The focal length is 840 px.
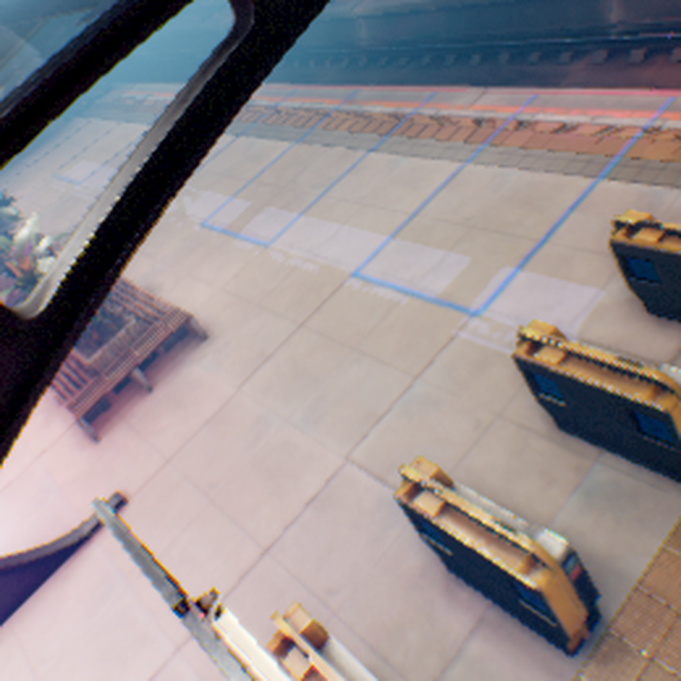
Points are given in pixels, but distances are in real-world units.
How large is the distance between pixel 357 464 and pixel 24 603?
5.35 metres

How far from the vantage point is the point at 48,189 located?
90.7ft

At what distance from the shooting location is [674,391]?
8.41m

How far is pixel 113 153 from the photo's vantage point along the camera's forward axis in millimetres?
27191

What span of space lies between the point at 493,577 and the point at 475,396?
10.5 feet

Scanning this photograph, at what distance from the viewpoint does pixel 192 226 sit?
1973 cm

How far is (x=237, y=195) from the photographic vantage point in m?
19.8

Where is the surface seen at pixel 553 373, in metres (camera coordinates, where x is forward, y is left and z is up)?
(9.46, -2.29, -0.26)

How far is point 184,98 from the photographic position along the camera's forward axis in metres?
4.85

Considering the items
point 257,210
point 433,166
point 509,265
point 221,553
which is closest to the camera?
point 221,553

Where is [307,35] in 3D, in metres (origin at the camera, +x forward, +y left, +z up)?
(29.59, 1.22, 11.41)

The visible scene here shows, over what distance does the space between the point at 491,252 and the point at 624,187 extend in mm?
2284

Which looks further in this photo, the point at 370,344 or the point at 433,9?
the point at 433,9

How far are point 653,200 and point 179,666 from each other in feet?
29.2

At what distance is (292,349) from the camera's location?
1419cm

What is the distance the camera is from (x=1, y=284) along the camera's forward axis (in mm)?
20693

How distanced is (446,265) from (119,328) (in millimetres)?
6162

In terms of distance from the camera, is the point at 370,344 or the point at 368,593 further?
the point at 370,344

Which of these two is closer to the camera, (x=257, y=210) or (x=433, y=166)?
(x=433, y=166)

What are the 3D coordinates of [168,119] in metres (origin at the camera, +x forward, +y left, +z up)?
(4.82, 1.03, 1.34)

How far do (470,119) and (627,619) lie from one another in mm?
11011

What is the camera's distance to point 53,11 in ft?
27.3

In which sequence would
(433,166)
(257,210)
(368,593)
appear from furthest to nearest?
(257,210) > (433,166) > (368,593)
